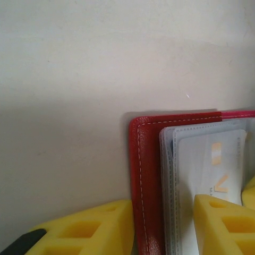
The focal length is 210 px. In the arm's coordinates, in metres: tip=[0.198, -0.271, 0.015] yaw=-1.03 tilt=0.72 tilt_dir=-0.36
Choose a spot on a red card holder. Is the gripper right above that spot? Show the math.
Red card holder: at (148, 175)
Spot straight below the gripper: (162, 204)
Error right in the image ≈ -0.007 m
Error up in the image ≈ 0.015 m
Image right, in the arm's axes = (cos(yaw), sin(yaw)) = (cos(-1.03), sin(-1.03)) = (0.515, -0.857)
Image up, in the arm's axes = (-sin(yaw), cos(yaw)) = (0.857, 0.515)
Move = error right * image right + error up * image up = -0.007 * (0.515, -0.857) + 0.015 * (0.857, 0.515) = (0.009, 0.014) m
Target = tip + move = (0.198, -0.271) + (0.009, 0.014) = (0.207, -0.257) m
Distance to move = sqrt(0.009^2 + 0.014^2) = 0.017 m
Lined up (within 0.02 m)? 0.017 < 0.02, so yes
